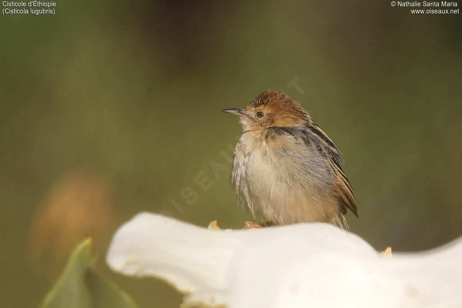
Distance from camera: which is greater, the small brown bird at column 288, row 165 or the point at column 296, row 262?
small brown bird at column 288, row 165

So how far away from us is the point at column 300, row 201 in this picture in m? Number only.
0.368

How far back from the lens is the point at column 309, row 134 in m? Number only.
0.392

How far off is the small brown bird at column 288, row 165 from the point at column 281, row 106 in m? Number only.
0.037

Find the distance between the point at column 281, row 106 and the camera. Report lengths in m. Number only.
0.393

